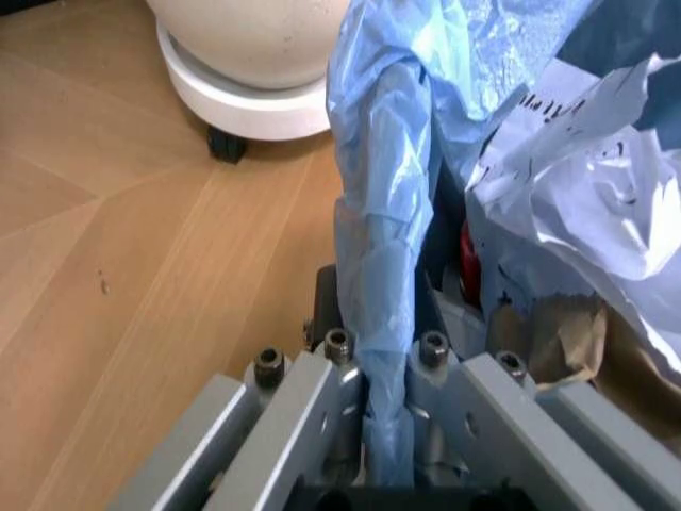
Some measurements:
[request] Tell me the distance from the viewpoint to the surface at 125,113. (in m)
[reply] About 0.599 m from the camera.
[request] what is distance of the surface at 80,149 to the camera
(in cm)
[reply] Depth: 56.8 cm.
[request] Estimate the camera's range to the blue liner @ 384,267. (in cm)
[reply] It's 8.3 cm away.
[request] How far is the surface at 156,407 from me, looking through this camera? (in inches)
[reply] Approximately 16.6 in.
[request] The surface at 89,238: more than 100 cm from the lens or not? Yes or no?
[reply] no
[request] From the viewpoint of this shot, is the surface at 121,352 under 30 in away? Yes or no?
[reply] yes
